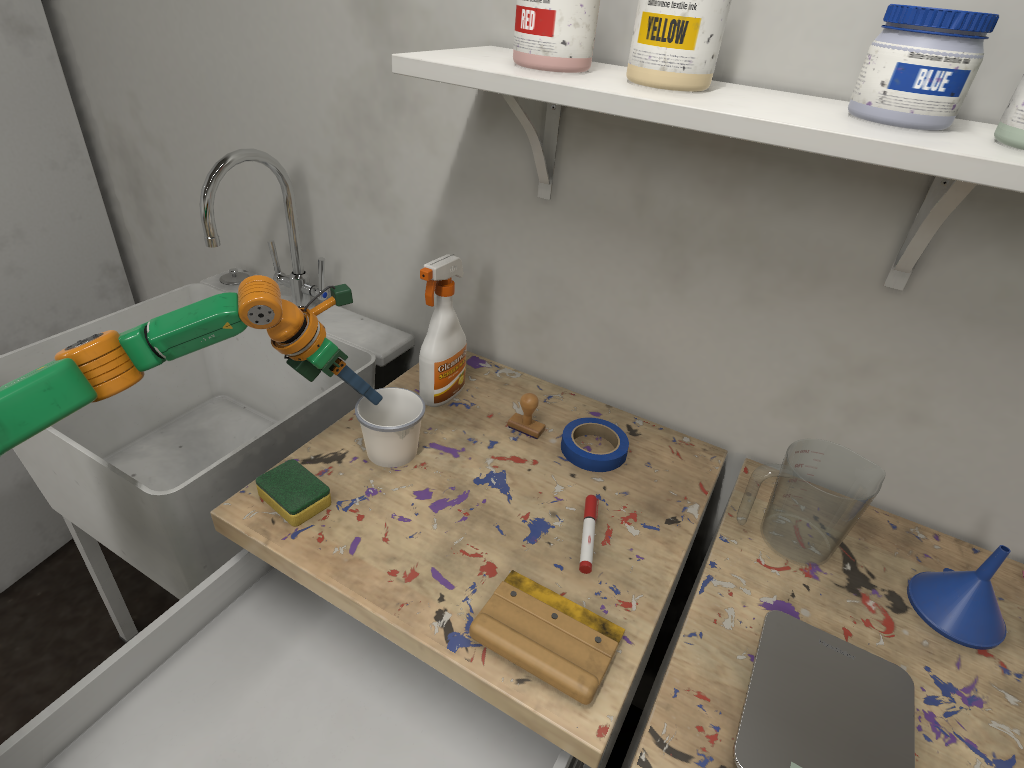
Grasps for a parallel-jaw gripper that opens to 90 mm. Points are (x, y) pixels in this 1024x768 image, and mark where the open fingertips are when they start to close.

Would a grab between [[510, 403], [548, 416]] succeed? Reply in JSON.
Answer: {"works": true}

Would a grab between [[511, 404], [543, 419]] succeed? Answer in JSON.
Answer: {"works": true}

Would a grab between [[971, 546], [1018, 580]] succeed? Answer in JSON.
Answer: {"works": true}

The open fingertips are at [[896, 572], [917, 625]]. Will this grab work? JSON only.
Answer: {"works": false, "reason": "misses"}

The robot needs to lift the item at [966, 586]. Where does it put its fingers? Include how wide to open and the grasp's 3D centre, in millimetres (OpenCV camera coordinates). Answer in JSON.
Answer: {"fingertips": [[967, 539], [997, 593]], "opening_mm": 85, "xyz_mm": [589, 228, 748]}

